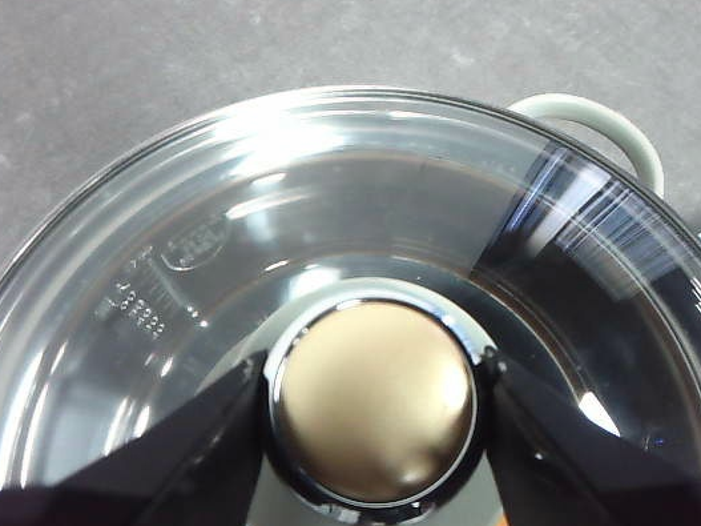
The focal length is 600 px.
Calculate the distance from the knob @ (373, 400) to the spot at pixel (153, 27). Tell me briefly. approx 0.375 m
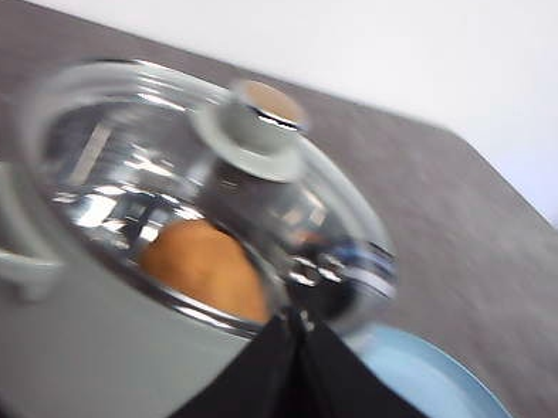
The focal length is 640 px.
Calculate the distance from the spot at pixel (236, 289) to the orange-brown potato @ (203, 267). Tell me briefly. approx 0.022 m
